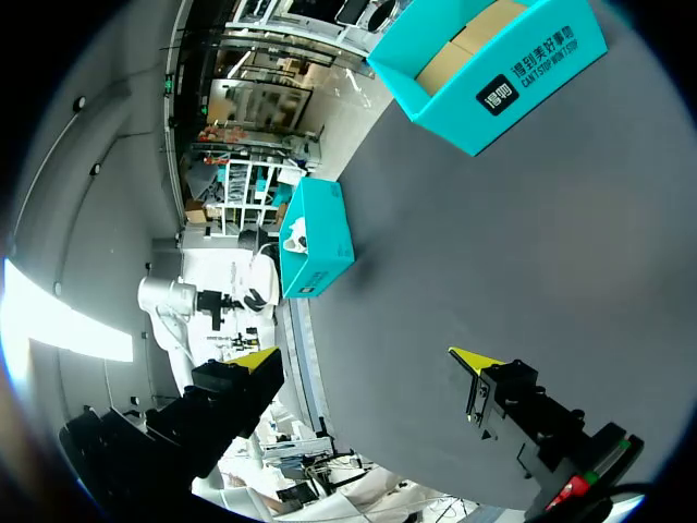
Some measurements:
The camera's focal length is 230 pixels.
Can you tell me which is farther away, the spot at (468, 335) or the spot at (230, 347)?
the spot at (230, 347)
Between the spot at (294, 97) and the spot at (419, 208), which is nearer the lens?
the spot at (419, 208)
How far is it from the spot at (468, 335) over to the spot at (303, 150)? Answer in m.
about 3.52m
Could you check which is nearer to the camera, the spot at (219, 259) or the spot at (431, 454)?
the spot at (431, 454)
